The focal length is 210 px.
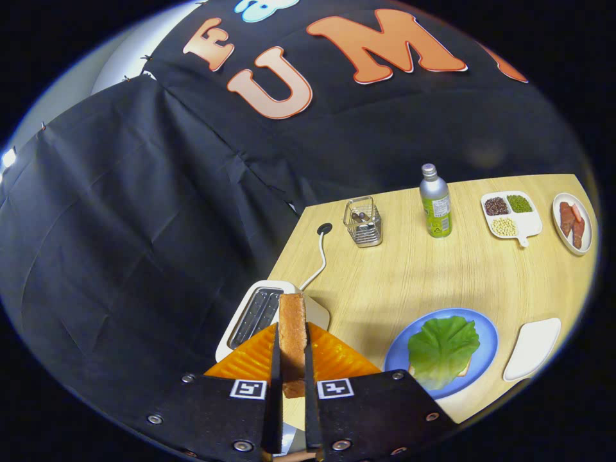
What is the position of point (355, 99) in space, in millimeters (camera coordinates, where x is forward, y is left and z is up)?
(511, -153, 462)

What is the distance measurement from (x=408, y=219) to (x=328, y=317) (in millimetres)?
363

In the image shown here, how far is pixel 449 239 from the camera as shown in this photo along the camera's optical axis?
0.417 metres

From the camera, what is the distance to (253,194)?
1.004 m

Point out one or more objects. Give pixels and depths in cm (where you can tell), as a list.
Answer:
- white tray (532, 348)
- wooden table (390, 282): 43.0 cm
- wire basket (363, 222)
- white toaster (261, 314): 33.9 cm
- green leaf (443, 350): 23.0 cm
- blue plate (486, 334)

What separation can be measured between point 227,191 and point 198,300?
0.602 m

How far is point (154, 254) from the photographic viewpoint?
0.709 m

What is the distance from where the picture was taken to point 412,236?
0.489 metres

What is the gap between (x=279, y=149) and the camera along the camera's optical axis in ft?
2.911

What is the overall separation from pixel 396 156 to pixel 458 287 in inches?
20.55

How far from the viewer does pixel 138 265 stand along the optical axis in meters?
0.654

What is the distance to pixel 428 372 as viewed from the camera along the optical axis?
0.212 m

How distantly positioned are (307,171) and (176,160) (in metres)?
0.618

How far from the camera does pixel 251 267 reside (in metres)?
1.008

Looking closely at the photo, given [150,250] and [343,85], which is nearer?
[343,85]

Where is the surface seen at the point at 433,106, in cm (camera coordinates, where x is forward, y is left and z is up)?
(40.6, -36.1, 40.1)

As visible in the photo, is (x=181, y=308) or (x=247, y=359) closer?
(x=247, y=359)

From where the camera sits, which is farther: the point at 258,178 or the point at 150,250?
the point at 258,178
